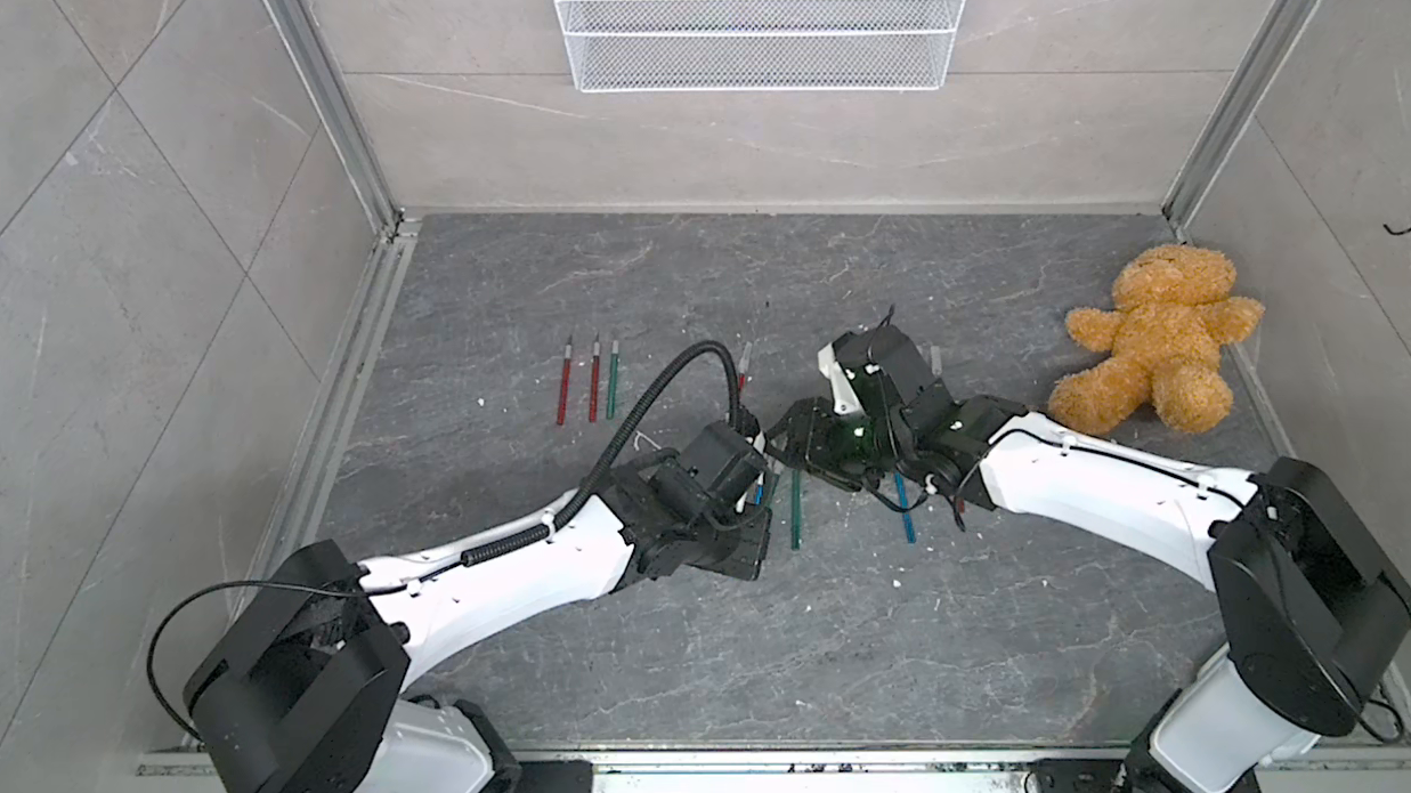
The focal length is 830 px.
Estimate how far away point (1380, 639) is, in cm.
46.6
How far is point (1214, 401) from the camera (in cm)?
86.9
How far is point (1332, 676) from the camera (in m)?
0.445
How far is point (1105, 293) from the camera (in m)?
1.133
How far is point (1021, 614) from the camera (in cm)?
86.9
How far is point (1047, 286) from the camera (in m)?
1.149
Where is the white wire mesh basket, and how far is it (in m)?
(631, 27), 0.896 m
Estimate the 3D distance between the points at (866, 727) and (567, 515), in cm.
42.9
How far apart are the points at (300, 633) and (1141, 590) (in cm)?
79.8
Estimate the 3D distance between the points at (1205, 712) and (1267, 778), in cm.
28.9
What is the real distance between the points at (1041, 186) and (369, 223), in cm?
101.0
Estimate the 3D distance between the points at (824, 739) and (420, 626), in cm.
49.2
